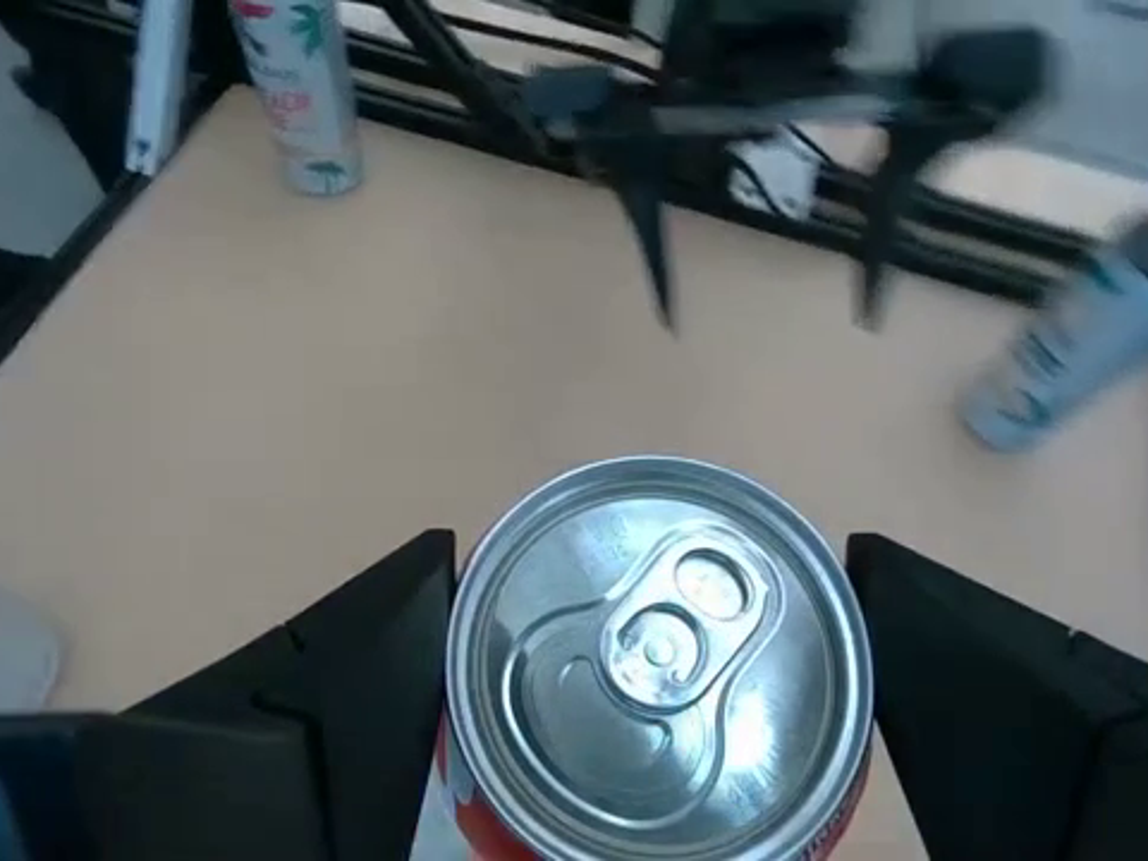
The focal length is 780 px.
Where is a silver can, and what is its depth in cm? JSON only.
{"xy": [658, 666], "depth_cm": 9.2}
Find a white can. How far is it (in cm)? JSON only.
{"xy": [292, 39], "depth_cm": 43.7}
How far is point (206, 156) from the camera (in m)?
0.55
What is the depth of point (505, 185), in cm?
56.9
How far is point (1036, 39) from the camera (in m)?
0.27
